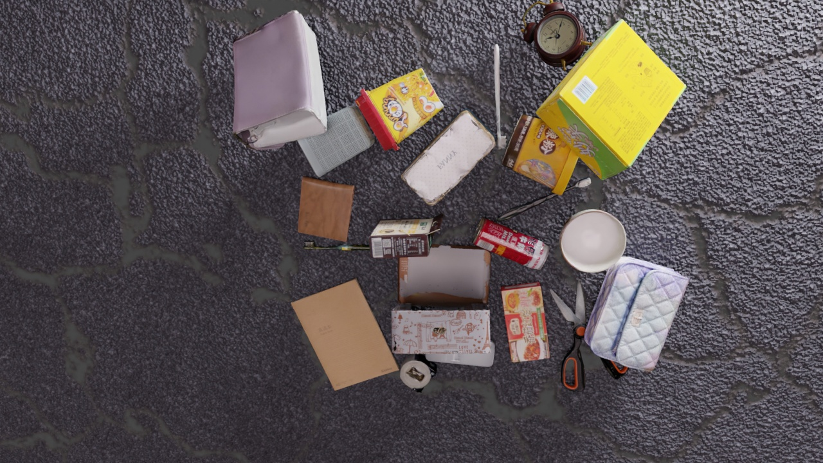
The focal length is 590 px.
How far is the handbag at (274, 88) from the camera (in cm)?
99.1
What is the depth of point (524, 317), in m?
1.12
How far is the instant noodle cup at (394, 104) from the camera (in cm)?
101.5
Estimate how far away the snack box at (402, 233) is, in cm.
106.8
